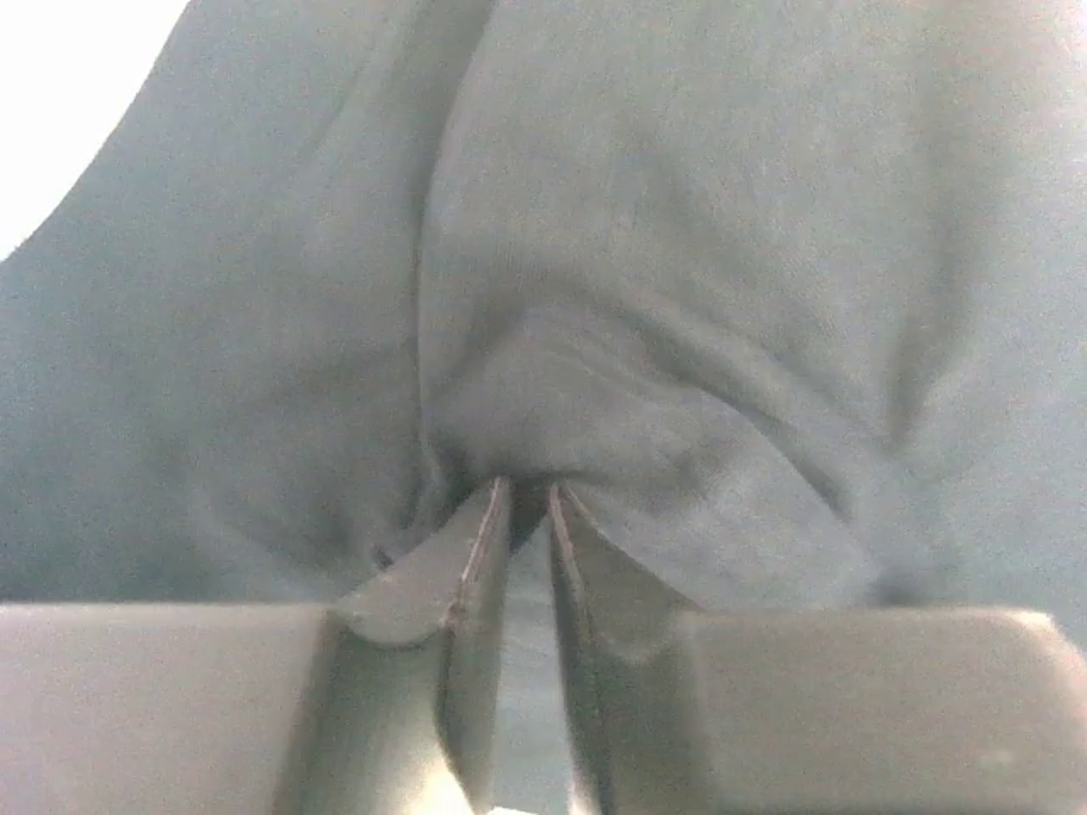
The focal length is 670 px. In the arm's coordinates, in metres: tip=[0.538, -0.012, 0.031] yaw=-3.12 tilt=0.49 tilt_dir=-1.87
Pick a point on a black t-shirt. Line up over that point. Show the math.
Black t-shirt: at (714, 255)
Spot straight below the gripper: (523, 494)
Offset right in the picture ≈ 0.029 m
Offset up in the picture ≈ 0.056 m
Picture right, in the arm's axes = (cos(yaw), sin(yaw)) = (cos(-3.12), sin(-3.12)) = (-1.000, -0.022)
Picture up, in the arm's axes = (-sin(yaw), cos(yaw)) = (0.022, -1.000)
Move = offset right × picture right + offset up × picture up = 0.029 × (-1.000, -0.022) + 0.056 × (0.022, -1.000) = (-0.028, -0.057) m
Target = tip + move = (0.538, -0.012) + (-0.028, -0.057) = (0.510, -0.069) m
Length of the move = √((-0.028)² + (-0.057)²) = 0.064 m
Lined up before moving (within 0.02 m)? 0.064 ≥ 0.02, so no
